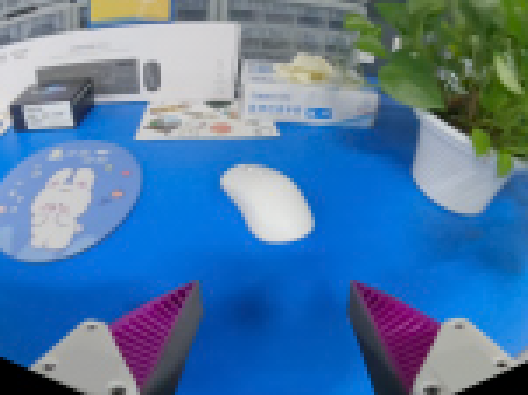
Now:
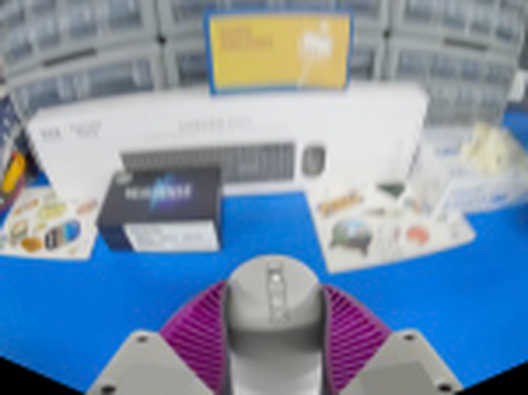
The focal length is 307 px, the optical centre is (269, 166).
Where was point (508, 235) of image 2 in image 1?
[325, 143]
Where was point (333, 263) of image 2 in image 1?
[140, 136]
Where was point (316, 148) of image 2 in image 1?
[152, 65]
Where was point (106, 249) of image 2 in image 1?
[14, 132]
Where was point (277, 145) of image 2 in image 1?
[125, 61]
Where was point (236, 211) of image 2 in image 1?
[98, 111]
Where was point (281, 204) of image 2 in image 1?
[129, 108]
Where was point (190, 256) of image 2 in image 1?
[57, 132]
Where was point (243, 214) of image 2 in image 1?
[102, 112]
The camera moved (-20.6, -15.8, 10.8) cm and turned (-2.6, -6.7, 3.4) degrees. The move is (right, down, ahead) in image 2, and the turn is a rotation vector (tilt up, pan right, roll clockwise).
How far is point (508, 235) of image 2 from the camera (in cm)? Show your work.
Same point in image 1: (325, 143)
Lens distortion: too large to triangulate
Depth ~ 32.1 cm
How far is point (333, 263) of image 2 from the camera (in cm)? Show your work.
Same point in image 1: (140, 136)
Lens distortion: too large to triangulate
Depth ~ 31.6 cm
